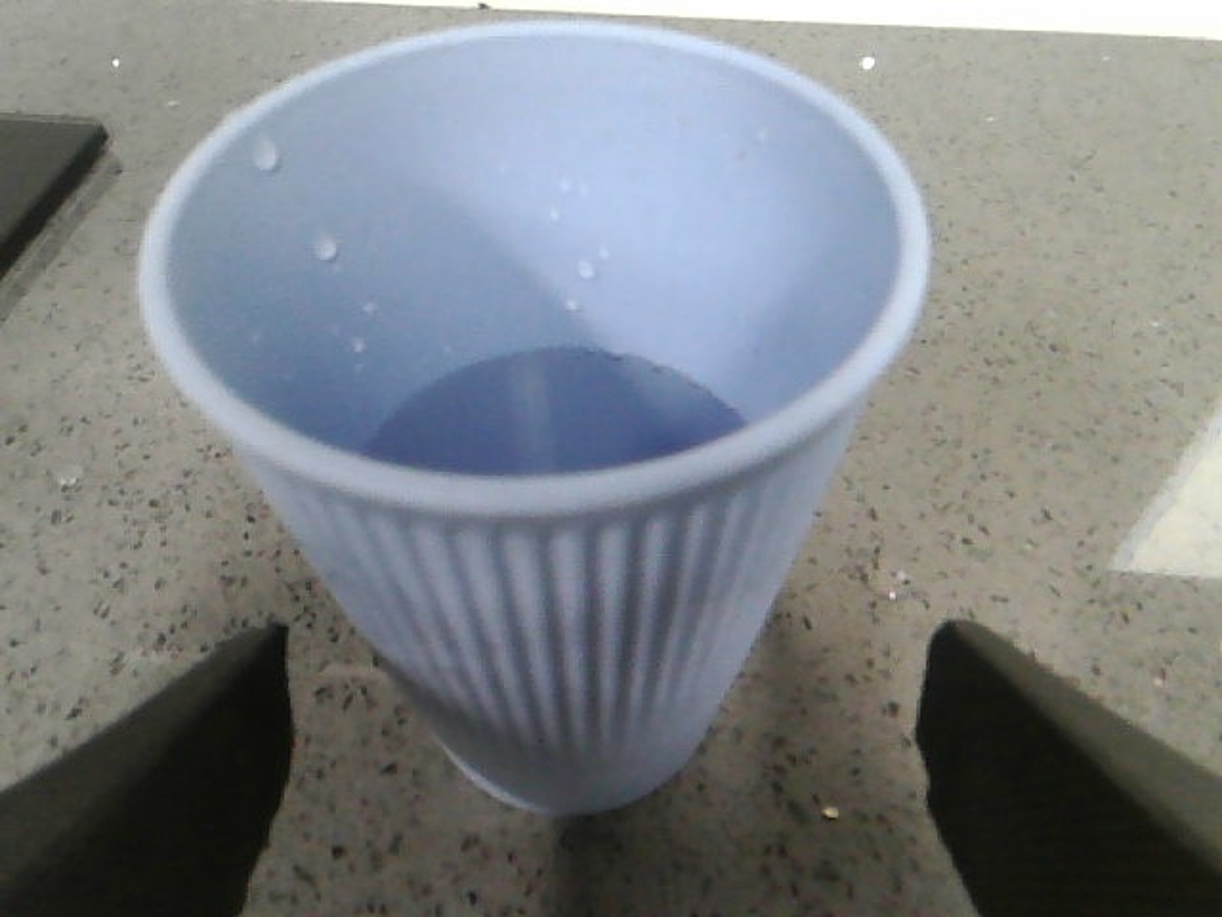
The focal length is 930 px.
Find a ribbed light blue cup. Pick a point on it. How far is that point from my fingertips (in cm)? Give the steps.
Where the fingertips would meet: at (623, 692), depth ≈ 11.7 cm
Ribbed light blue cup: at (392, 224), depth ≈ 13.2 cm
Ahead = object depth − fingertip depth = 13.2 − 11.7 = 1.5 cm
Right of the fingertips ≈ -3.2 cm
Down from the fingertips ≈ -6.2 cm
Total distance = √(ahead² + right² + down²) = √(1.5² + (-3.2)² + (-6.2)²) = 7.1 cm
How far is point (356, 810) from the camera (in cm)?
16.4
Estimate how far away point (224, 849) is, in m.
0.10
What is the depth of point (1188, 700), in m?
0.18
